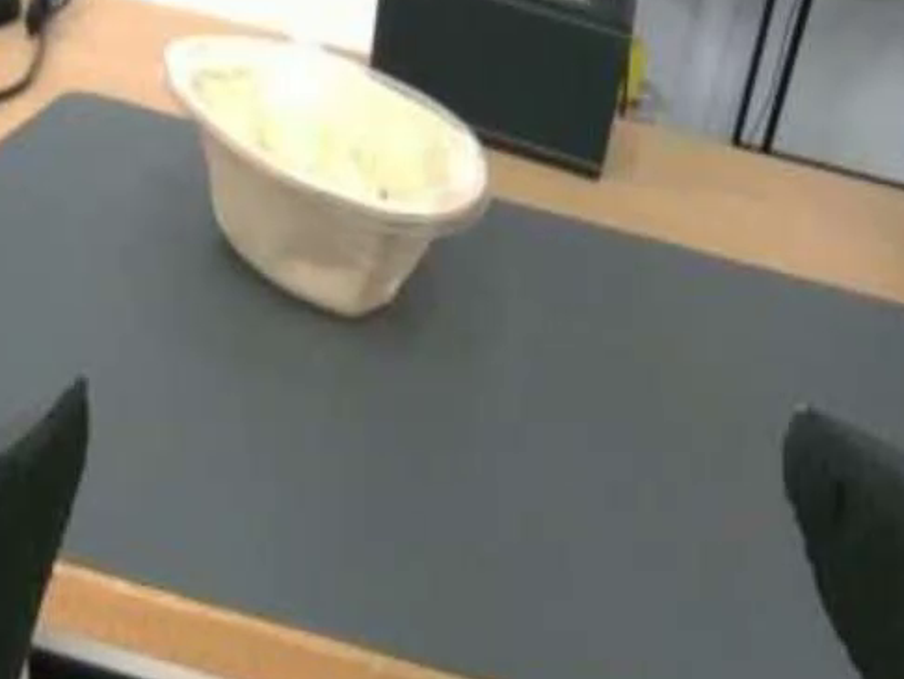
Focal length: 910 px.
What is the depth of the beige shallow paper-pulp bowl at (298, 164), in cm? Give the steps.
Physical span: about 14.0 cm
Endpoints: (187, 109), (440, 235)
Span in pixels = sqrt((440 - 187)^2 + (235 - 109)^2) = 283 px
Depth = focal length * physical span / span in pixels = 910 * 14.0 / 283 = 45.0 cm
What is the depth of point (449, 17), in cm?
71.0
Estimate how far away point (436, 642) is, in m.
0.334
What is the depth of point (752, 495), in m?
0.429
